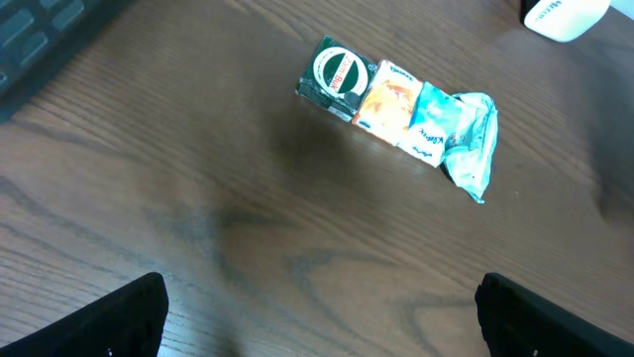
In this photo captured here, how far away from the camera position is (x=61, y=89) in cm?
25.5

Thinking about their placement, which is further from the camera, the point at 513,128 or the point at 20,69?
the point at 513,128

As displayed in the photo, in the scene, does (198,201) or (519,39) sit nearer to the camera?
(198,201)

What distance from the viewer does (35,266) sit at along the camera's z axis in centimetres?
22.4

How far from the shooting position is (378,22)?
36.8cm

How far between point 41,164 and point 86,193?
1.54 inches

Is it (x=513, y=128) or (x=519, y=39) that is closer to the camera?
(x=513, y=128)

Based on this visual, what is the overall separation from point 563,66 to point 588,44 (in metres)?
0.082

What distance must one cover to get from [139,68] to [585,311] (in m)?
0.517

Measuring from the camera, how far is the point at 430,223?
0.324 metres

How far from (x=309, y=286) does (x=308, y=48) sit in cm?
23.3

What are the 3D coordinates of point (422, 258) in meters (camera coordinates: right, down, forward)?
(0.100, 0.077, 0.312)

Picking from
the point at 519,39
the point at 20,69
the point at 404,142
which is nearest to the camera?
the point at 20,69

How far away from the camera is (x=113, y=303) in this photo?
7.5 centimetres

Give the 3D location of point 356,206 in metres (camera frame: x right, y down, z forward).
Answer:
(0.035, 0.026, 0.305)

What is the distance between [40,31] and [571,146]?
21.90 inches

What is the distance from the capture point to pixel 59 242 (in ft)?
0.759

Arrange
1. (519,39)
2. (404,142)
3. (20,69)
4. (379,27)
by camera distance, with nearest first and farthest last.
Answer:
1. (20,69)
2. (404,142)
3. (379,27)
4. (519,39)

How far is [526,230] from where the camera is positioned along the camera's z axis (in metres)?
0.357

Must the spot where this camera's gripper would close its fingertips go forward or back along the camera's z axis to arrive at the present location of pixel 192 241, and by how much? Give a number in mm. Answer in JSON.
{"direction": "forward", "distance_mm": 162}

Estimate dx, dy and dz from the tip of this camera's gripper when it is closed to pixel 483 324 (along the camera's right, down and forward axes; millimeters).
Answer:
(48, 8, -5)

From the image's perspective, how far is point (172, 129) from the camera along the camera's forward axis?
0.273 metres

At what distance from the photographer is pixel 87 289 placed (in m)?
0.230

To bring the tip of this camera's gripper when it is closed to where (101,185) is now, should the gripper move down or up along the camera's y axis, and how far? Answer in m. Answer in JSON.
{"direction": "up", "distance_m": 0.029}

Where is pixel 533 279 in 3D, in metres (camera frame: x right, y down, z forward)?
(0.231, 0.107, 0.343)

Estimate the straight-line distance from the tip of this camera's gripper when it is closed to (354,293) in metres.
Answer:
0.203

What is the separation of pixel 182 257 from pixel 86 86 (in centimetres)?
16.1
